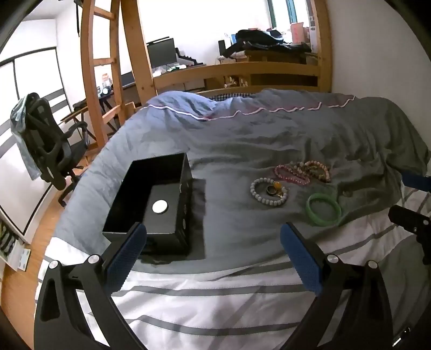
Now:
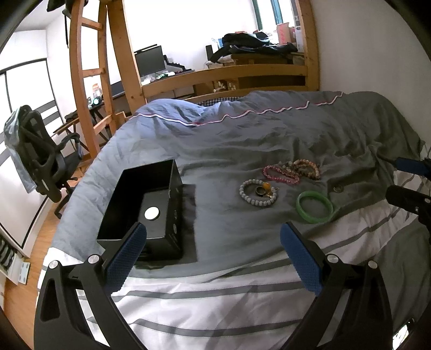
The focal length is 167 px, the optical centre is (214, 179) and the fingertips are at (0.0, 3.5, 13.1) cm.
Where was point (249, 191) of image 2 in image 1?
[260, 189]
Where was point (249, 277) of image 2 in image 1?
[257, 277]
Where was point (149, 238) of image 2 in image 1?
[155, 233]
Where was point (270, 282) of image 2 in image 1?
[278, 283]
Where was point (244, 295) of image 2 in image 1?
[252, 295]
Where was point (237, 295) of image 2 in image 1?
[244, 295]
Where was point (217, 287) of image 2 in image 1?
[225, 285]
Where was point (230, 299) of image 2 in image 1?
[238, 299]
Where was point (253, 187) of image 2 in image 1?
[264, 186]
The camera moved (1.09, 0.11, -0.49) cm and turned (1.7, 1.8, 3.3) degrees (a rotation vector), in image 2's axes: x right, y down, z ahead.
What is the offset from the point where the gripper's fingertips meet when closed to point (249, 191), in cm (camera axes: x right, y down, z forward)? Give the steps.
In image 1: (260, 189)
Lens distortion: small
Without the rotation = (260, 189) rotated by (-1.7, -1.8, -3.3) degrees = (255, 191)
Disparity in x = 255 - 249 = 6 px, too small to triangulate
Depth: about 31.0 cm
Right of the camera: about 6.7 cm
Down from the camera: about 2.2 cm
Offset = (right, down, depth) - fingertips = (6.7, 2.2, 31.0) - (0.0, 3.5, 13.1) = (6.7, -1.3, 17.9) cm
Would closing now pinch that exact spot? no
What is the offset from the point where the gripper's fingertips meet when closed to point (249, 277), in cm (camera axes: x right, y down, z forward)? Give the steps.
In image 1: (257, 277)
Lens distortion: too large to triangulate
Depth: about 17.9 cm
Right of the camera: about 4.4 cm
Down from the camera: about 12.3 cm
Offset = (right, down, depth) - fingertips = (4.4, 12.3, 17.9) - (0.0, 3.5, 13.1) = (4.4, 8.8, 4.8) cm
Would closing now pinch that exact spot? no
